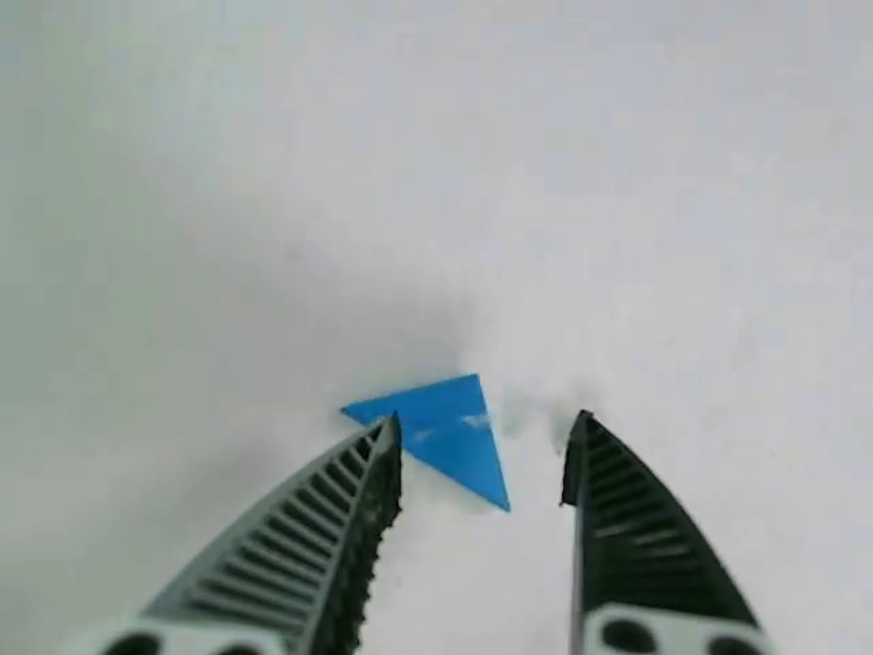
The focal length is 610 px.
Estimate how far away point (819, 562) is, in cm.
16.2
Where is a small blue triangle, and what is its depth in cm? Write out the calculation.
Location: (444, 427)
Opposite edges: (424, 461), (476, 374)
Apparent size = sqrt((476 - 424)**2 + (461 - 374)**2) = 101 px
Physical size ~ 2.4 cm
Distance from the camera = focal length * physical size / apparent size = 610 * 2.4 / 101 = 14.5 cm
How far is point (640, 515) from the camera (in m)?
0.096
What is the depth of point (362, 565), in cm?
9.7
